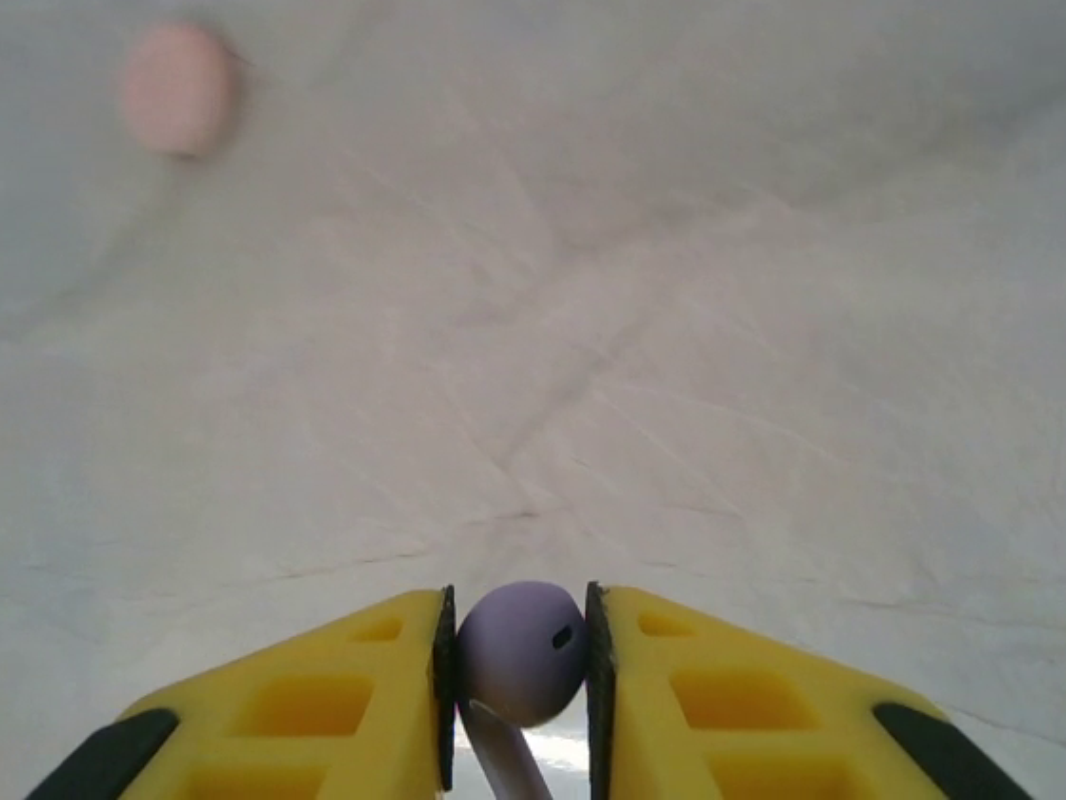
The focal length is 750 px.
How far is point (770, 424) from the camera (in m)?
0.199
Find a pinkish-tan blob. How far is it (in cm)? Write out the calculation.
Position in the image: (175, 84)
Edge pixels: (169, 156), (193, 21)
Size in the image = sqrt((193 - 169)^2 + (156 - 21)^2) = 137 px
Physical size: about 4.9 cm
Depth = focal length * physical size / size in the image = 750 * 4.9 / 137 = 26.8 cm
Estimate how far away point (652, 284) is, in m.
0.212
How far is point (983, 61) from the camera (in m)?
0.179
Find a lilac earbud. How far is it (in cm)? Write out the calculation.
Position in the image: (521, 652)
Edge pixels: (466, 690), (576, 690)
Size in the image = 576 - 466 = 110 px
Physical size: about 1.3 cm
Depth = focal length * physical size / size in the image = 750 * 1.3 / 110 = 8.9 cm
